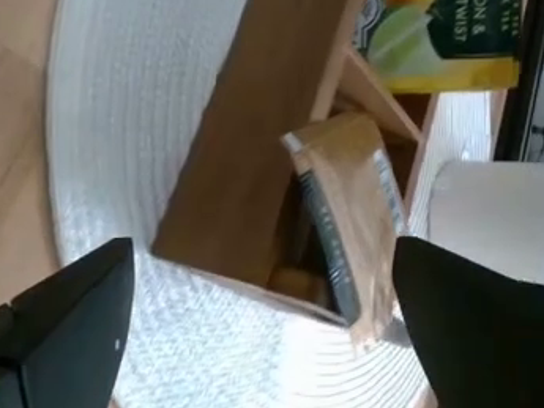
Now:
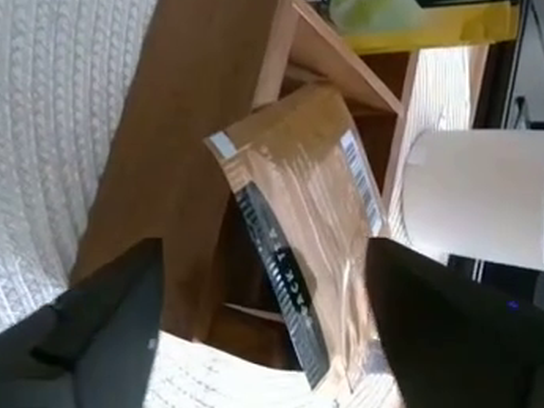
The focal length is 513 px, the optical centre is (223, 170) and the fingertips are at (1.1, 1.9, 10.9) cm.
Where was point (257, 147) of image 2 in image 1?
[315, 147]
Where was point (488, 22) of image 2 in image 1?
[494, 73]
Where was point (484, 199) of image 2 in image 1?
[500, 221]
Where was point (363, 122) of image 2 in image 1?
[391, 147]
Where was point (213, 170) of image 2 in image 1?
[281, 162]
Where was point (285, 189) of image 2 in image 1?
[333, 180]
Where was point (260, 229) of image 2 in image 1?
[316, 204]
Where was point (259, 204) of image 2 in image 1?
[315, 186]
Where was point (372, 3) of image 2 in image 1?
[402, 53]
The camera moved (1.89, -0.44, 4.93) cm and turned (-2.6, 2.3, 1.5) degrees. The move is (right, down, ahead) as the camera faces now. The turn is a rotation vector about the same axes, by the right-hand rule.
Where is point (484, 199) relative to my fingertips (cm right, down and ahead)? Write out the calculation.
Same point in image 1: (500, 221)
Lens distortion: small
Corrected for the turn = (500, 221) rotated by (2.6, -2.3, -1.5) degrees = (474, 190)
Shift in x = 474 - 484 = -10 px
Pixels from centre = 474 - 223 = 251 px
Depth = (focal length * move right - pixels from centre * move ahead) / shift = (513 * 1.89 - 251 * 4.93) / (-10) = (969.57 - 1237.43) / (-10) = -267.86 / (-10) = 26.8 cm
Right of the camera = (x - centre x) * depth / focal length = (484 - 223) * 26.8 / 513 = 13.6 cm
Down from the camera = (y - centre y) * depth / focal length = (199 - 170) * 26.8 / 513 = 1.5 cm
From the fingertips = (right, down, depth) - fingertips = (13.6, 1.5, 26.8) - (1.1, 1.9, 10.9) = (12.5, -0.4, 15.9) cm
Is that point where the fingertips would close? no
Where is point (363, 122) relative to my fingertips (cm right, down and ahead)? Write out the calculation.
Same point in image 1: (391, 147)
Lens distortion: small
Corrected for the turn = (391, 147) rotated by (2.6, -2.3, -1.5) degrees = (368, 120)
Shift in x = 368 - 363 = 5 px, too small to triangulate
Depth ~ 17.1 cm
Right of the camera = (x - centre x) * depth / focal length = (363 - 223) * 17.1 / 513 = 4.7 cm
Down from the camera = (y - centre y) * depth / focal length = (122 - 170) * 17.1 / 513 = -1.6 cm
From the fingertips = (right, down, depth) - fingertips = (4.7, -1.6, 17.1) - (1.1, 1.9, 10.9) = (3.6, -3.5, 6.2) cm
Is that point where the fingertips would close? no
